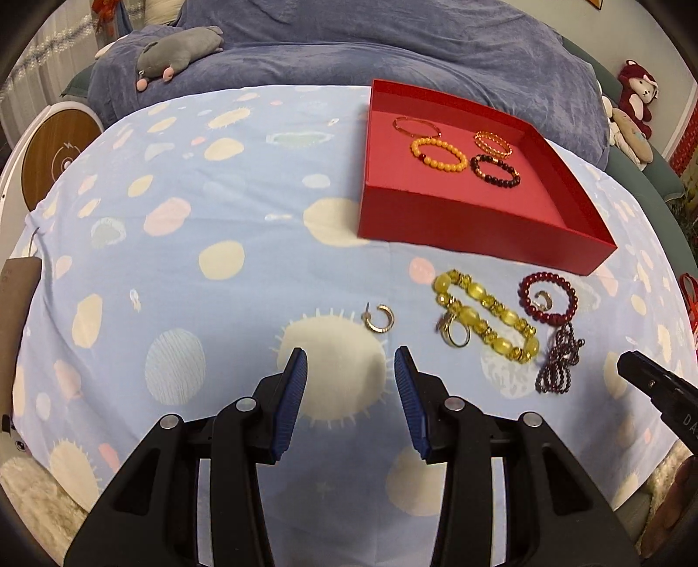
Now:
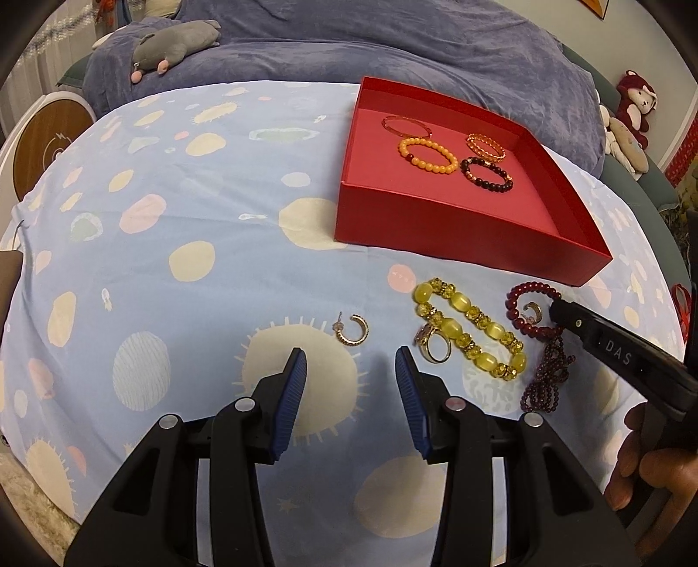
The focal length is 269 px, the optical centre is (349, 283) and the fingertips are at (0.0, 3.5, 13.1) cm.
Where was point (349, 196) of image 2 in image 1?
[371, 195]
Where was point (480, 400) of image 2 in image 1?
[497, 383]
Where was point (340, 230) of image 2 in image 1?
[363, 228]
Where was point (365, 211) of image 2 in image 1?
[385, 209]
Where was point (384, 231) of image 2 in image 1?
[404, 228]
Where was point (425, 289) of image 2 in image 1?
[444, 280]
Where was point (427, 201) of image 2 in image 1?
[441, 198]
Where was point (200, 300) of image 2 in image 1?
[231, 297]
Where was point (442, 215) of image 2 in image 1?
[456, 211]
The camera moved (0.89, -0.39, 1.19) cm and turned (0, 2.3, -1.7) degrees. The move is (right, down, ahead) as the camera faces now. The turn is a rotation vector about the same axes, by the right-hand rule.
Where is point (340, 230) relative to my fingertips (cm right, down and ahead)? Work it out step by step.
Same point in image 1: (363, 228)
Lens distortion: small
Without the rotation = (363, 228) rotated by (0, -2.3, 1.7) degrees = (354, 228)
Disparity in x = 354 - 340 = 14 px
Pixels from centre = 354 - 349 = 5 px
Depth = (focal length × move right - pixels from centre × move ahead) / disparity = (269 × 0.89 - 5 × 1.19) / 14 = (239.41 - 5.95) / 14 = 233.46 / 14 = 16.7 cm
Right of the camera = (x - centre x) × depth / focal length = (340 - 349) × 16.7 / 269 = -0.6 cm
Down from the camera = (y - centre y) × depth / focal length = (230 - 283) × 16.7 / 269 = -3.3 cm
From the fingertips = (right, down, depth) - fingertips = (-0.6, -3.3, 16.7) - (0.0, 3.5, 13.1) = (-0.6, -6.8, 3.6) cm
Is that point where the fingertips would close? no
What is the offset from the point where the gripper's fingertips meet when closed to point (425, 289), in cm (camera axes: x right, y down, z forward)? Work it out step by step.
Same point in image 1: (444, 280)
Lens distortion: small
Without the rotation = (444, 280) rotated by (0, -2.3, 1.7) degrees = (432, 283)
Disparity in x = 432 - 425 = 7 px, too small to triangulate
Depth by eye ≈ 16.2 cm
Right of the camera = (x - centre x) × depth / focal length = (425 - 349) × 16.2 / 269 = 4.6 cm
Down from the camera = (y - centre y) × depth / focal length = (289 - 283) × 16.2 / 269 = 0.4 cm
From the fingertips = (right, down, depth) - fingertips = (4.6, 0.4, 16.2) - (0.0, 3.5, 13.1) = (4.6, -3.1, 3.1) cm
Is that point where the fingertips would close? no
